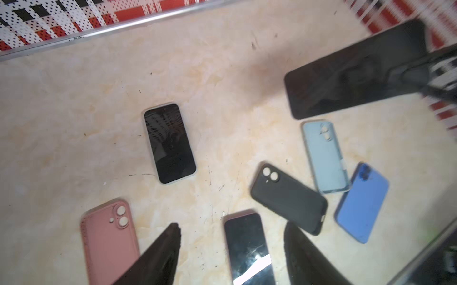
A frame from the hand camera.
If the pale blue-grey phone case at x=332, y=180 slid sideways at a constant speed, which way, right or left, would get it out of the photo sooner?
right
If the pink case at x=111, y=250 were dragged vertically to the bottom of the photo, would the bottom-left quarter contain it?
yes
